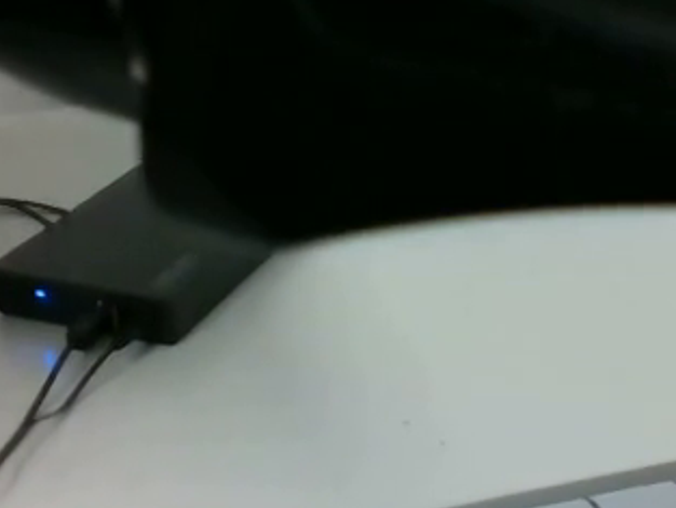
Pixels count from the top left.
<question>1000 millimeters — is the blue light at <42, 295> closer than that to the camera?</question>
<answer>Yes</answer>
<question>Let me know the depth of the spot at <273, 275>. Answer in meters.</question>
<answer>Approximately 0.712 meters</answer>
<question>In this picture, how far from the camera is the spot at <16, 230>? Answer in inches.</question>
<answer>Approximately 30.7 inches</answer>
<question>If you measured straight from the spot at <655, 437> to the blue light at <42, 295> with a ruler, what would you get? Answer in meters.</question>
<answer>Approximately 0.314 meters</answer>
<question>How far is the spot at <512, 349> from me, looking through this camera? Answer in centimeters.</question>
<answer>Approximately 63.3 centimeters</answer>
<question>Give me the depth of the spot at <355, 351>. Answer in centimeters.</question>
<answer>Approximately 63.6 centimeters</answer>
